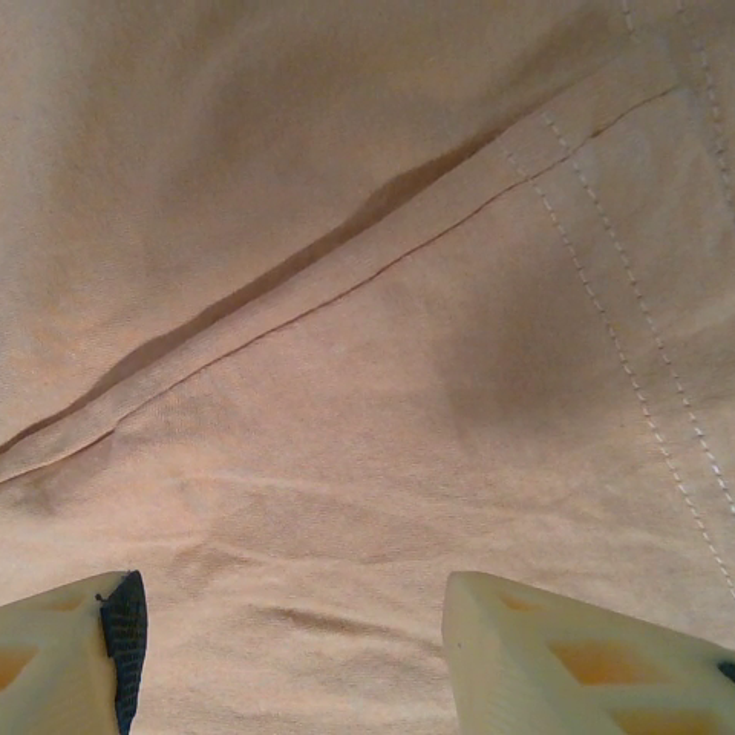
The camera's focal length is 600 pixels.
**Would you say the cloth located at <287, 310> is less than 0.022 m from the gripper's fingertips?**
No.

